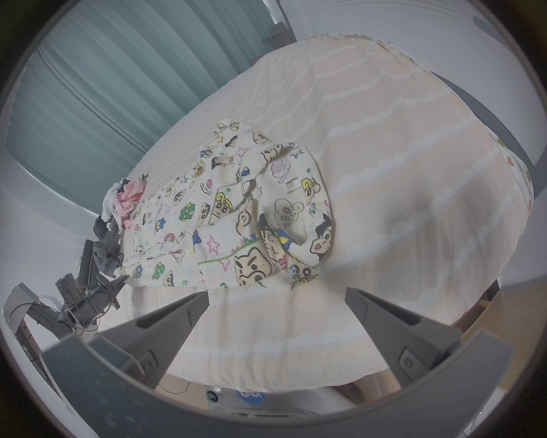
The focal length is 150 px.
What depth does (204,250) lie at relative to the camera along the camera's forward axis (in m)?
0.202

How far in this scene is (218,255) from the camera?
194mm

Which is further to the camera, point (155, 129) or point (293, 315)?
point (155, 129)

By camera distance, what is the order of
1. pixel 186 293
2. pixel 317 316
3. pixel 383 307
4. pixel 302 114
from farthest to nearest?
1. pixel 302 114
2. pixel 186 293
3. pixel 317 316
4. pixel 383 307

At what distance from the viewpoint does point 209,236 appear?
0.659 feet

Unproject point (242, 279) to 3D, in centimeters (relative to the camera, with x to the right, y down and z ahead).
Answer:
(-3.5, 6.9, 16.0)

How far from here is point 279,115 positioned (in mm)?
294

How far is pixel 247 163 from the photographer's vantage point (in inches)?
9.67

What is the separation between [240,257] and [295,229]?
0.261ft

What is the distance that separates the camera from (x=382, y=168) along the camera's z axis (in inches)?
5.97

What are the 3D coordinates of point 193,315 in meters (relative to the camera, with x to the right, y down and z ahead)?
(-0.046, 0.055, 0.069)

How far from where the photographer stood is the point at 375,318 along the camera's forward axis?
5.8 centimetres

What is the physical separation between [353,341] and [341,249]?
4.15 inches

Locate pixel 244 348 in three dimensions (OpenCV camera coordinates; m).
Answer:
(-0.038, 0.172, 0.156)

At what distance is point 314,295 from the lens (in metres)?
0.152

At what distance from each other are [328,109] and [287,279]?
0.261 meters

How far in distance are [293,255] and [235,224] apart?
85mm

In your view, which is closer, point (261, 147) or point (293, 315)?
point (293, 315)

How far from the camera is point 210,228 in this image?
0.201m

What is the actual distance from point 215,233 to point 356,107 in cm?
29.2

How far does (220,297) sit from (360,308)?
0.613 ft

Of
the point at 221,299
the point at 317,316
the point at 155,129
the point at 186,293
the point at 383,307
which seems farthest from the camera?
the point at 155,129

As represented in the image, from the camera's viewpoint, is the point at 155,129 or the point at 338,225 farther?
the point at 155,129
